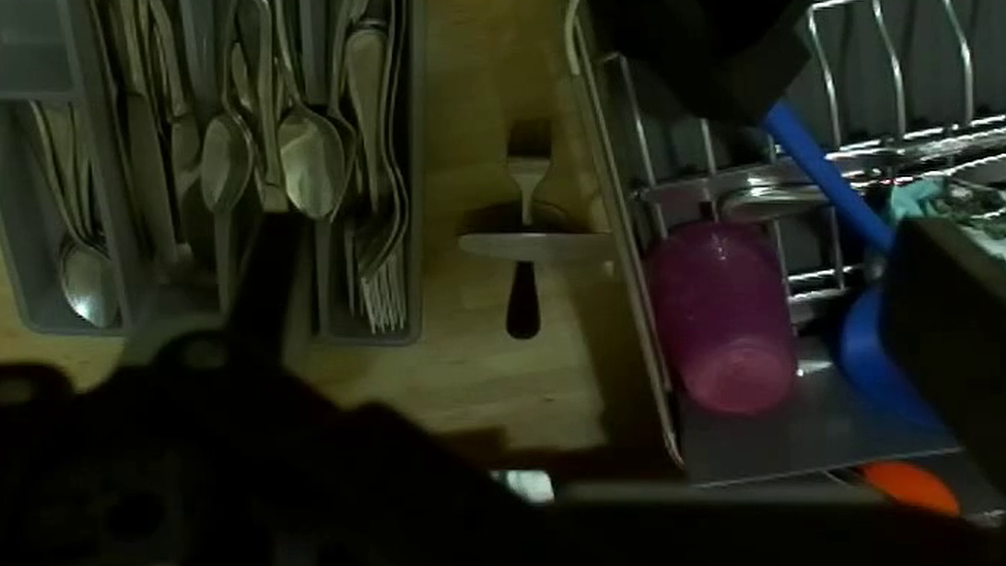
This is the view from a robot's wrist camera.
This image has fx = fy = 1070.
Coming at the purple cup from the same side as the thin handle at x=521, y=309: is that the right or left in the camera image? left
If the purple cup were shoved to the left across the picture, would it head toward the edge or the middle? the middle
